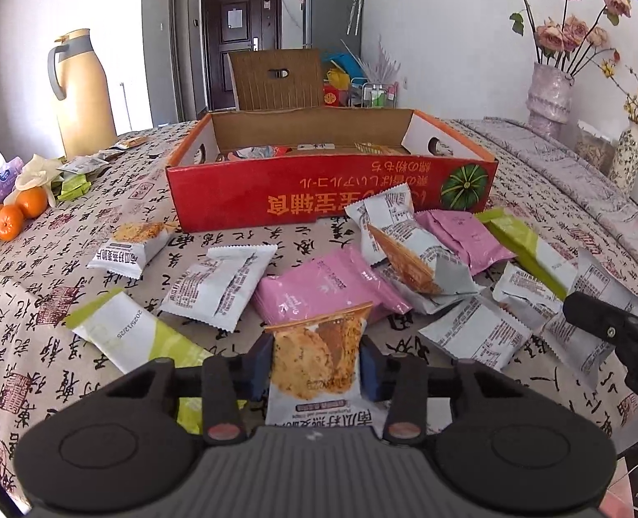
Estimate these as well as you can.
[request] Camera-to-pixel 419,472 range?
(a) 2.2 cm
(b) 4.5 cm
(c) 3.1 cm
(d) 6.4 cm
[reply] (b)
[request] depth of pixel 274,216
(a) 76.0 cm
(b) 28.5 cm
(c) 46.5 cm
[reply] (b)
[request] Please determine how far apart pixel 49,276 and pixel 293,209 are.
(a) 26.6 cm
(b) 90.6 cm
(c) 49.1 cm
(d) 167.2 cm
[reply] (a)
[request] Camera-to-pixel 49,276 range?
(a) 22.8 cm
(b) 11.0 cm
(c) 15.8 cm
[reply] (a)
[request] Checking: how far is pixel 188,124 from my camera right now?
(a) 65.1 cm
(b) 30.2 cm
[reply] (a)
[request] Is distance camera to pixel 237,128 smaller than 100 cm?
(a) Yes
(b) No
[reply] (a)
